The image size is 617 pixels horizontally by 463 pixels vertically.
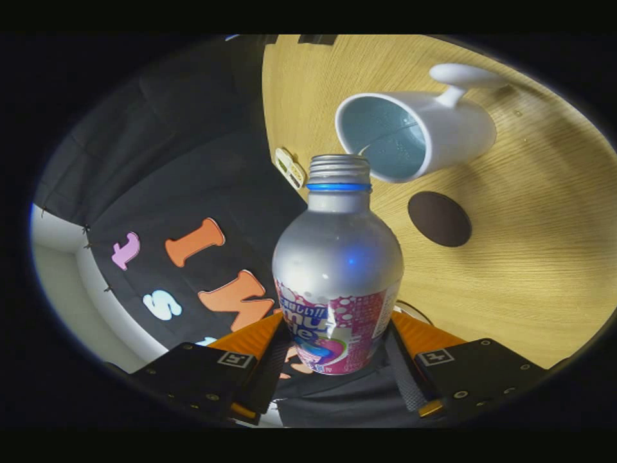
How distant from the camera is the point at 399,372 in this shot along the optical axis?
0.074 meters

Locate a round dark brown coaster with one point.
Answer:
(439, 218)

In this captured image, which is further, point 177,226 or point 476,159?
point 177,226

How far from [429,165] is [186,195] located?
802 mm

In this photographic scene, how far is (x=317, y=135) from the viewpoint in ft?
0.999

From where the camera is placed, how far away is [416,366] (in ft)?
0.204

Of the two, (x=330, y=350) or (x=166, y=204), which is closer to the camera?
(x=330, y=350)

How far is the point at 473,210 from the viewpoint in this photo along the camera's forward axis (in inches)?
5.81

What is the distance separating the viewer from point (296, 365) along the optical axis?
0.660 meters

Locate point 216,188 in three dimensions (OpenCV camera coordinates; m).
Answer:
(-0.338, -0.179, 0.704)

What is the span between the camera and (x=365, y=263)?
0.268 feet

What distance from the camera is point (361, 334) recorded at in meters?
0.094

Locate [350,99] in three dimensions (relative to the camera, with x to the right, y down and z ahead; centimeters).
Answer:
(2.1, -8.3, 9.2)

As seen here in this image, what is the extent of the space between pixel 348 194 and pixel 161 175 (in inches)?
34.11

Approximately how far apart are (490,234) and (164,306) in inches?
37.83

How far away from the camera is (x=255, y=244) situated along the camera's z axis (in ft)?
2.374

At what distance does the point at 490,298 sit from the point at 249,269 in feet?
2.285

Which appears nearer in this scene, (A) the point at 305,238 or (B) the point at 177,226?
(A) the point at 305,238

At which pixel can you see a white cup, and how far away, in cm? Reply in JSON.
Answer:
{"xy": [427, 132], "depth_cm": 6.7}

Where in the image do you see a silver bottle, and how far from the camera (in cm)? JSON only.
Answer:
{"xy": [337, 257], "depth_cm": 8.2}

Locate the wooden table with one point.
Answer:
(555,257)
